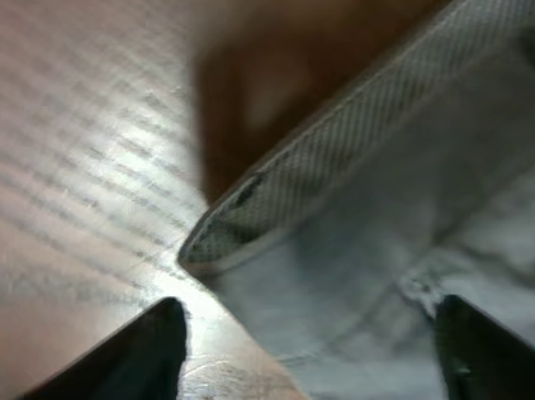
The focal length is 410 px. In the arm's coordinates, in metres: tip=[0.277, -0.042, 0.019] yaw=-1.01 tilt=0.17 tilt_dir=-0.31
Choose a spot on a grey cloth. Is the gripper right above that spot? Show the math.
Grey cloth: at (534, 186)
Going straight down, the gripper lands at: (306, 307)
Error right in the picture ≈ 0.066 m
Error up in the picture ≈ 0.022 m
Picture right, in the arm's axes = (cos(yaw), sin(yaw)) = (cos(-1.01), sin(-1.01)) = (0.532, -0.847)
Picture up, in the arm's axes = (-sin(yaw), cos(yaw)) = (0.847, 0.532)
Move = error right · picture right + error up · picture up = 0.066 · (0.532, -0.847) + 0.022 · (0.847, 0.532) = (0.054, -0.044) m
Goal = tip + move = (0.277, -0.042) + (0.054, -0.044) = (0.331, -0.086) m
Distance to move = √(0.054² + (-0.044)²) = 0.070 m
Lined up (within 0.02 m)? 0.070 ≥ 0.02, so no
